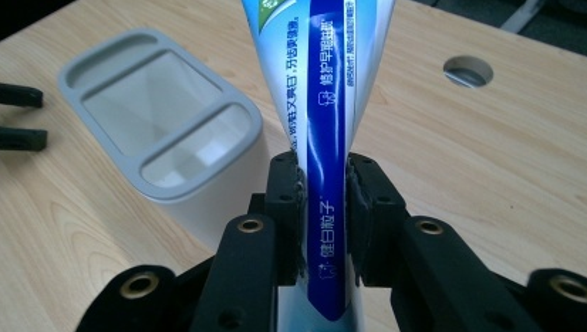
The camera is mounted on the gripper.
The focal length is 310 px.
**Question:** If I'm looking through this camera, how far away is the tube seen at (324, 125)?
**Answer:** 3.7 inches

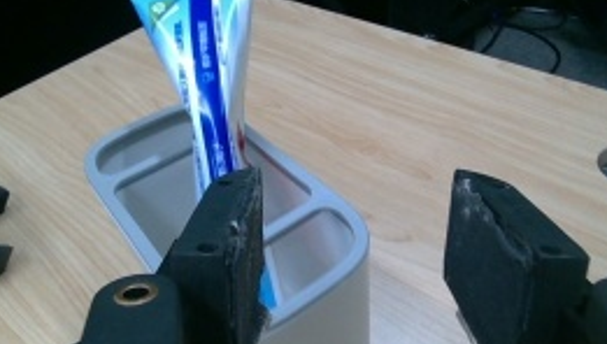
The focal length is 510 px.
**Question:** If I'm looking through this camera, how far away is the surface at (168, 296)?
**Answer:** 2.7 inches

